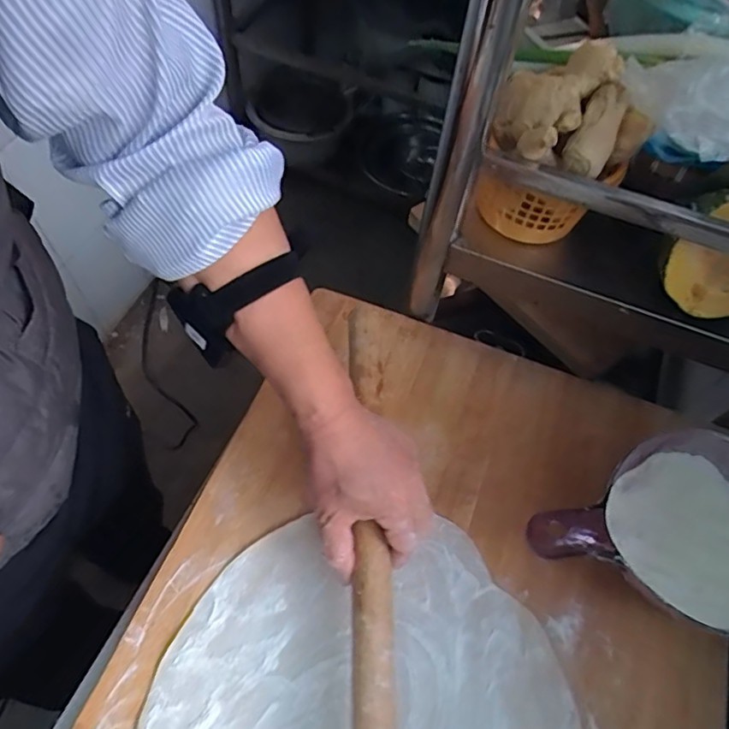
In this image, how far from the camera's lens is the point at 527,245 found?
1.706 feet

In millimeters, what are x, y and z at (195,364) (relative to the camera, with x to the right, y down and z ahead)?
(-425, -1, 1400)

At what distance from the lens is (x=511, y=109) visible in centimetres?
43.1

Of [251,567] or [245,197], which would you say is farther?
[251,567]

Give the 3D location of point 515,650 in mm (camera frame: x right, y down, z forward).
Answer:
(121, 230, 446)

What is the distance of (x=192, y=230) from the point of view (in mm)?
365

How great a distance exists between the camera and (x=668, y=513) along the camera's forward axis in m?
0.479

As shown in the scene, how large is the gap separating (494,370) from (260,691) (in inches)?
14.14

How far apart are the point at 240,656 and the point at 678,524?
37.7cm

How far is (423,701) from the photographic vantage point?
0.431 m

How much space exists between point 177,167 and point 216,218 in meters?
0.038

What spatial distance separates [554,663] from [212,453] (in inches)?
40.64

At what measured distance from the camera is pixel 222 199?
1.192 feet

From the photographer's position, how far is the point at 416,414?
55.8 centimetres

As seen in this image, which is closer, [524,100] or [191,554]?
[524,100]

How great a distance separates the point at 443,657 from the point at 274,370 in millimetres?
267

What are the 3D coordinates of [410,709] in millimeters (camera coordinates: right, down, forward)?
(35, 267, 430)

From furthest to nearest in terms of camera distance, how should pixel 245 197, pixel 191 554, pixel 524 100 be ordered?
pixel 191 554 → pixel 524 100 → pixel 245 197

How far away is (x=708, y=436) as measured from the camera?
476 mm

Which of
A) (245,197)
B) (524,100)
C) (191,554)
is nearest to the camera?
(245,197)

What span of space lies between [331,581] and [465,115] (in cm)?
38.3

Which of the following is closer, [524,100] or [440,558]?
[524,100]

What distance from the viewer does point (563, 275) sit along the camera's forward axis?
494mm
